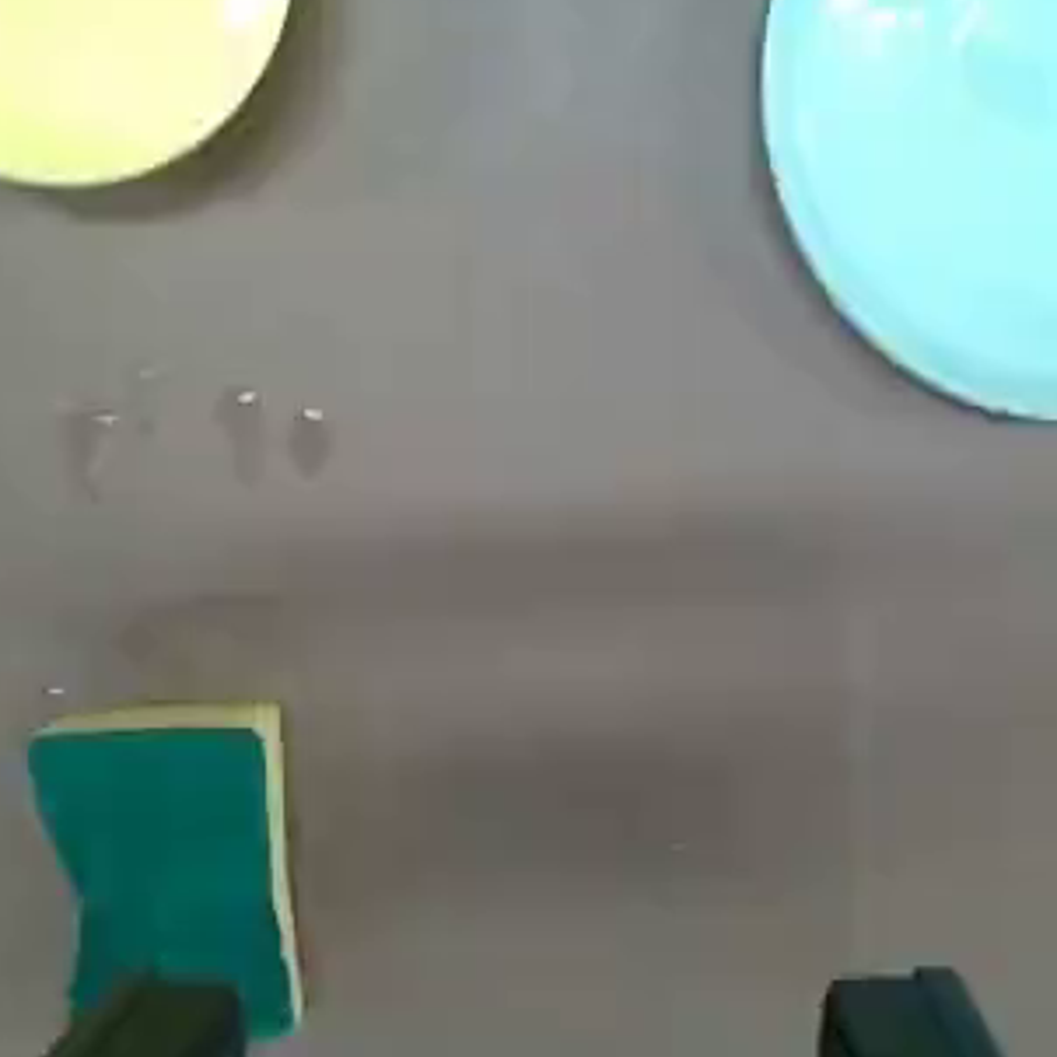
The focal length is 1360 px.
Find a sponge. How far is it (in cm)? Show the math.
Pixel: (162, 796)
Edge pixels: (74, 884), (287, 865)
Span in the image = √((287 - 74)² + (884 - 865)²) = 214 px
Real span ≈ 6.1 cm
Depth = focal length × real span / span in the image = 1360 × 6.1 / 214 = 38.8 cm
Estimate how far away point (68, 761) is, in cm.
38.4
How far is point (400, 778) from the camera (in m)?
0.42
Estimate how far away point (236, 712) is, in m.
0.41
